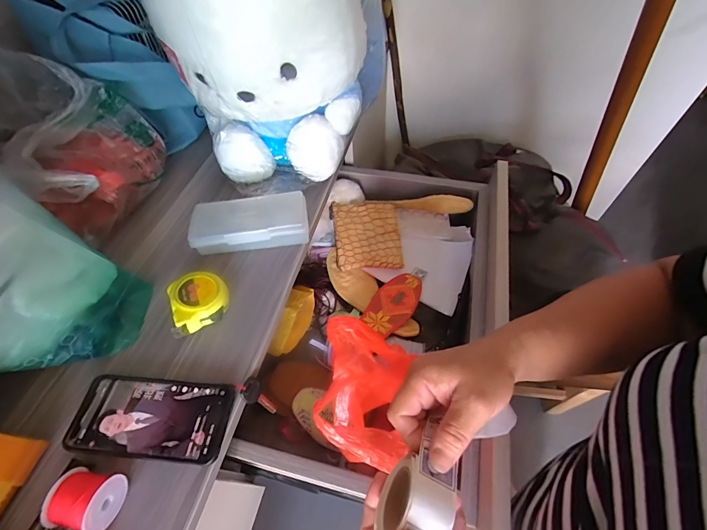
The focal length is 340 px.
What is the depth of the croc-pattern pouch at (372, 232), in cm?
65.9
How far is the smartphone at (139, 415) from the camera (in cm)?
37.6
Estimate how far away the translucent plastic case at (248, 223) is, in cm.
50.7
